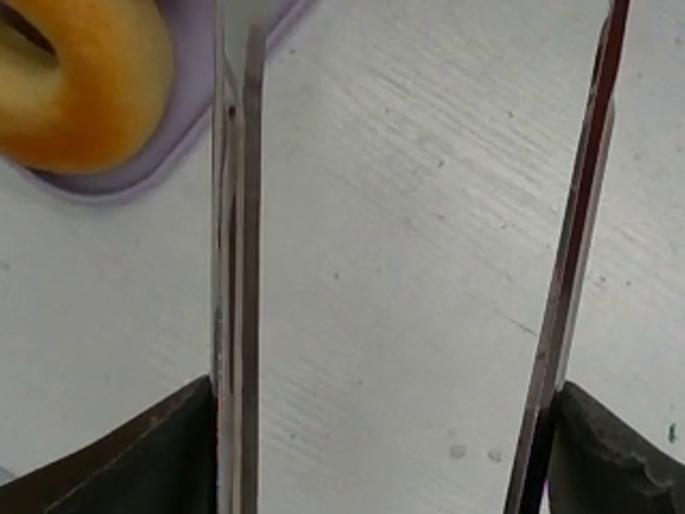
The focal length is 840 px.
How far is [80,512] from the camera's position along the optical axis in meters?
0.09

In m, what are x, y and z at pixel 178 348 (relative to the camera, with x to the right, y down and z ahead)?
(-0.063, 0.036, 0.334)

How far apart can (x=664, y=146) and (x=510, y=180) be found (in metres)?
0.06

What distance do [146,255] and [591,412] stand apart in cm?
24.0

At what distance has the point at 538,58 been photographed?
32.7cm

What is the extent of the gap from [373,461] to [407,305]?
0.07 m

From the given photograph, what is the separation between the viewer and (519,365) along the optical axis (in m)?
0.33

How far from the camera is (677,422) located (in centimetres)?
33.0

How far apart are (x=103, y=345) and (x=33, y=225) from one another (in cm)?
5.3

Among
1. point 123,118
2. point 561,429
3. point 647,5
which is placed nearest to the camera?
point 561,429

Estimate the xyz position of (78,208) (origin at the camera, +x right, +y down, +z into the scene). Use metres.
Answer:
(-0.100, -0.018, 0.332)

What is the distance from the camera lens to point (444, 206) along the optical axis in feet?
1.08

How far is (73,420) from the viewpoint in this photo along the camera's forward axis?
1.101ft

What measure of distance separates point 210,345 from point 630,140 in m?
0.18

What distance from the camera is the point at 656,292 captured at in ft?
1.08

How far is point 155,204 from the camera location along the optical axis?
0.33 metres

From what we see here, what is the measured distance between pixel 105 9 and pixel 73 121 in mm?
38

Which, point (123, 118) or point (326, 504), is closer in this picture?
point (123, 118)

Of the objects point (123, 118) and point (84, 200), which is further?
point (84, 200)

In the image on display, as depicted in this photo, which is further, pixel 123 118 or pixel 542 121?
pixel 542 121

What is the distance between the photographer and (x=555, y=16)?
32.6 centimetres

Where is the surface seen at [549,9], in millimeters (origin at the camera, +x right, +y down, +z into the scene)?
(81, -96, 326)

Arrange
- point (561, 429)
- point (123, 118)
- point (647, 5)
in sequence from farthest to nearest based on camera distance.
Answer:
point (647, 5), point (123, 118), point (561, 429)
